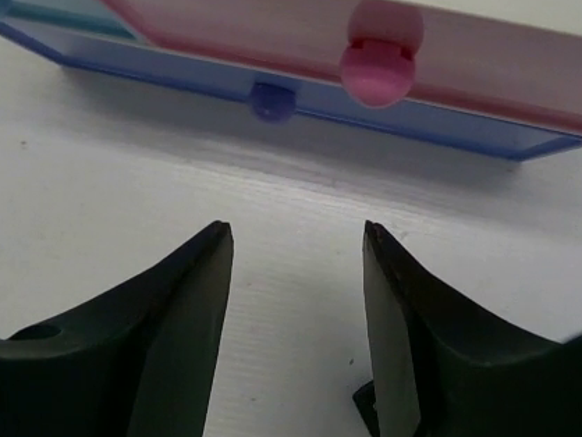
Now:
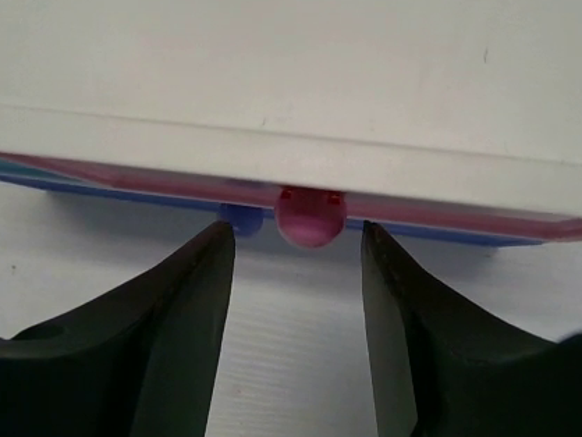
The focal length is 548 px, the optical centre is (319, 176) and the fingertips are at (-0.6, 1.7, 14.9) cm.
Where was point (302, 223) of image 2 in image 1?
[373, 75]
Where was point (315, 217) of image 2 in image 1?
[387, 69]
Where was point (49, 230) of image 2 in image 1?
[63, 107]
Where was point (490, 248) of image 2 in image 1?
[514, 162]
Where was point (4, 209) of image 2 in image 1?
[17, 83]
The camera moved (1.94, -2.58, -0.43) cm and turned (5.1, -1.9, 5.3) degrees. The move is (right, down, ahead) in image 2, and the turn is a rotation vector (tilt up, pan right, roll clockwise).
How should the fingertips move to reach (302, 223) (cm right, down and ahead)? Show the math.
Same point in image 1: (373, 75)
Lens distortion: small
Without the rotation = (373, 75) rotated by (-5.1, 1.9, -5.3) degrees = (383, 119)
Disparity in y = 119 − 223 = -104 px
Pixels from centre = 119 − 176 = -57 px
Depth = (focal length × move down − pixels from centre × move ahead) / disparity = (548 × (-2.58) − (-57) × (-0.43)) / (-104) = (-1413.84 − 24.51) / (-104) = -1438.35 / (-104) = 13.8 cm
Right of the camera = (x − centre x) × depth / focal length = (302 − 319) × 13.8 / 548 = -0.4 cm
Down from the camera = (y − centre y) × depth / focal length = (223 − 176) × 13.8 / 548 = 1.2 cm
From the fingertips = (right, down, depth) − fingertips = (-0.4, 1.2, 13.8) − (-0.6, 1.7, 14.9) = (0.2, -0.5, -1.1) cm
Between the fingers? maybe
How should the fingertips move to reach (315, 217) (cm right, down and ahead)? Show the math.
Same point in image 1: (387, 69)
Lens distortion: small
Without the rotation = (387, 69) rotated by (-5.1, 1.9, -5.3) degrees = (397, 112)
Disparity in y = 112 − 217 = -105 px
Pixels from centre = 112 − 176 = -64 px
Depth = (focal length × move down − pixels from centre × move ahead) / disparity = (548 × (-2.58) − (-64) × (-0.43)) / (-105) = (-1413.84 − 27.52) / (-105) = -1441.36 / (-105) = 13.7 cm
Right of the camera = (x − centre x) × depth / focal length = (315 − 319) × 13.7 / 548 = -0.1 cm
Down from the camera = (y − centre y) × depth / focal length = (217 − 176) × 13.7 / 548 = 1.0 cm
From the fingertips = (right, down, depth) − fingertips = (-0.1, 1.0, 13.7) − (-0.6, 1.7, 14.9) = (0.5, -0.7, -1.2) cm
Between the fingers? maybe
